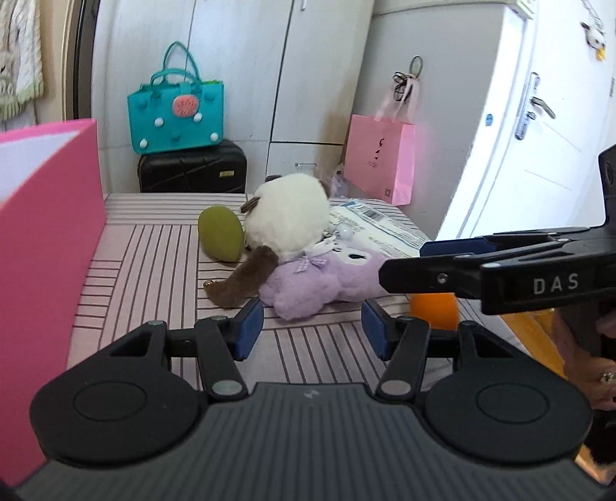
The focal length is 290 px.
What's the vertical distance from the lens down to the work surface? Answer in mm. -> 164 mm
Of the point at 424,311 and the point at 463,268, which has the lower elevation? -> the point at 424,311
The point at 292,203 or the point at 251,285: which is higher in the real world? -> the point at 292,203
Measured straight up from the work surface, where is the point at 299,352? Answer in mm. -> 0 mm
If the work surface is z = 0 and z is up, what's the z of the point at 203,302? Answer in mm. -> 0 mm
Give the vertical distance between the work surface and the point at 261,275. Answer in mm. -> 23 mm
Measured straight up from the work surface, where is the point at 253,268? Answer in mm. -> 27 mm
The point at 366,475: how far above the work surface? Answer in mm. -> 116 mm
